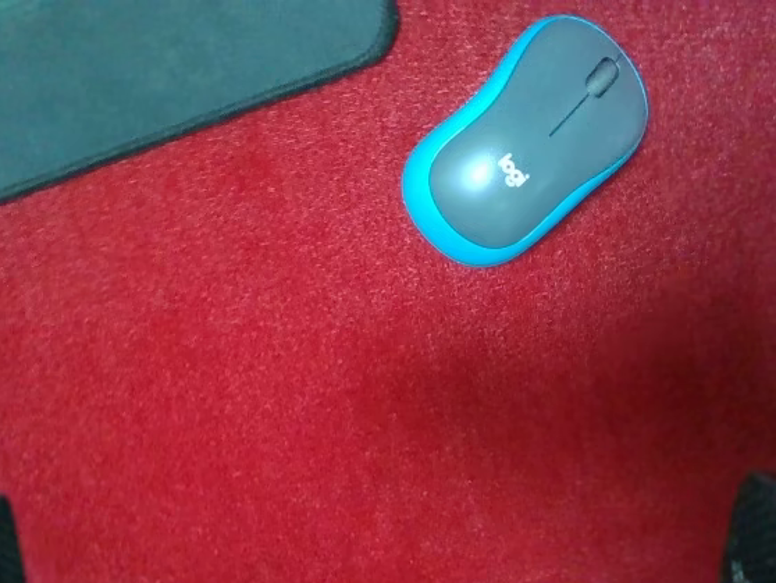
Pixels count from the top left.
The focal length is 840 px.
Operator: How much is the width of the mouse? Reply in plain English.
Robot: Somewhere near 0.051 meters.
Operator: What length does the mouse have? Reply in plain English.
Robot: Maybe 0.091 meters.
